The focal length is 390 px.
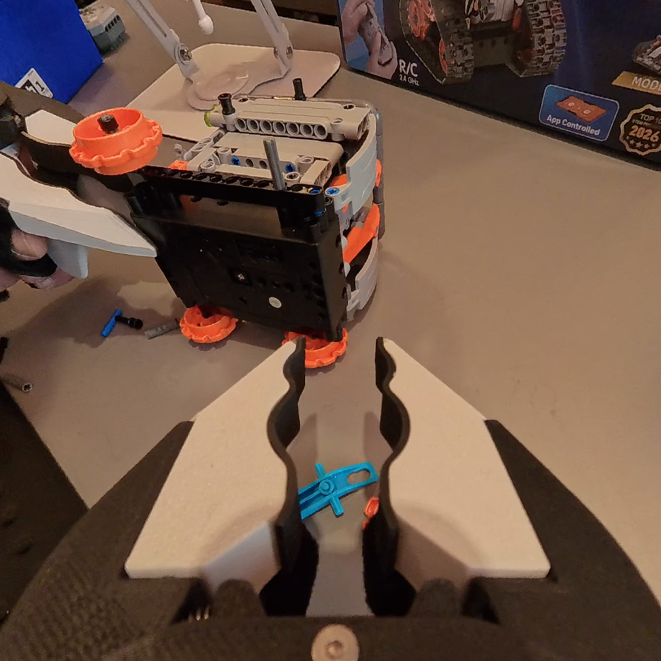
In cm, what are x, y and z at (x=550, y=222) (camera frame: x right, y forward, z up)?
(15.1, 27.4, 7.1)

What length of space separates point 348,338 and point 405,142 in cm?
20.1

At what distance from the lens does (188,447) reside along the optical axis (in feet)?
0.273

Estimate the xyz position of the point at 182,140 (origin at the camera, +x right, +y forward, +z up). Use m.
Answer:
(-0.152, 0.443, 0.192)

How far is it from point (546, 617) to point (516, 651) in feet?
0.034

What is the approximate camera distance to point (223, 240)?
19.6 cm

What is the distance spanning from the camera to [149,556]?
0.198ft

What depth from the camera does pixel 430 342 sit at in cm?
24.1

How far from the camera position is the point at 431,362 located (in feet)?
0.763

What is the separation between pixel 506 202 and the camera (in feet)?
0.962

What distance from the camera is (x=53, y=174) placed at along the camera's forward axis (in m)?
0.253

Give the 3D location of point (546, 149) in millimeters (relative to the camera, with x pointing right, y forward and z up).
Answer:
(167, 315, 134)

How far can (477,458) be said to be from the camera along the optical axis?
3.12 inches

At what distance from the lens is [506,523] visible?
6.5cm
